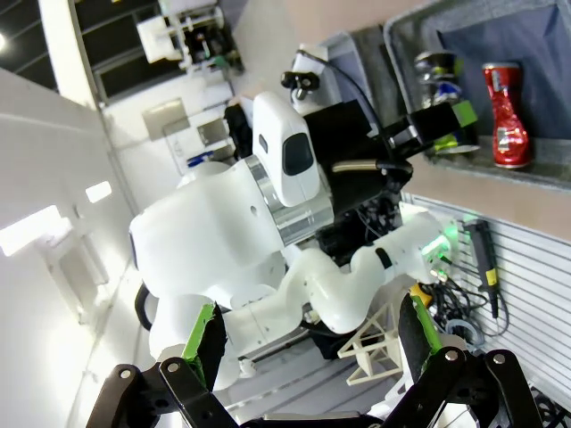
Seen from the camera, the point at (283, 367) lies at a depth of 3.74 metres.
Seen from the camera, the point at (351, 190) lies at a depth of 0.26 metres.
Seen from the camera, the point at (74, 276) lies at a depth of 2.41 metres.
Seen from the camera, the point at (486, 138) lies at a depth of 0.40 metres.
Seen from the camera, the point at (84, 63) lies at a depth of 4.71 metres.
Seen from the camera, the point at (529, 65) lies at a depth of 0.27 metres.
